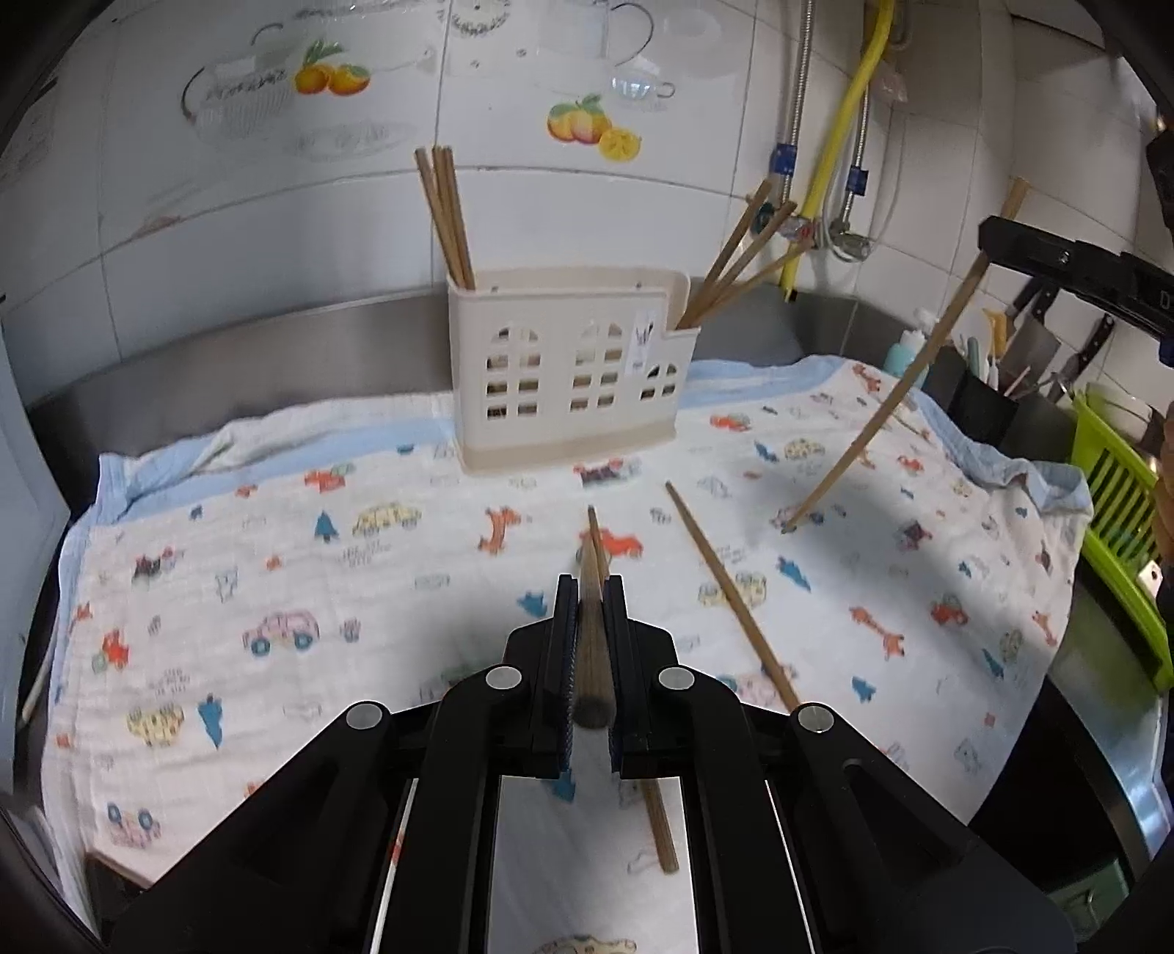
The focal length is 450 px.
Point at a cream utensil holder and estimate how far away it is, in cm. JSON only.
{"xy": [571, 373], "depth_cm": 31.4}
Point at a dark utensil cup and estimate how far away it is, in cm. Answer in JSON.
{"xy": [976, 397], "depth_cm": 45.6}
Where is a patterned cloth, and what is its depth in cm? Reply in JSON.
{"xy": [293, 572], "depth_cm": 24.0}
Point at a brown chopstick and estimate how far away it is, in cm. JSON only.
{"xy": [592, 624], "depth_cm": 12.0}
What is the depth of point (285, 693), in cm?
17.8
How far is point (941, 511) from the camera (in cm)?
36.5
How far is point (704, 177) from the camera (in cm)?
41.0
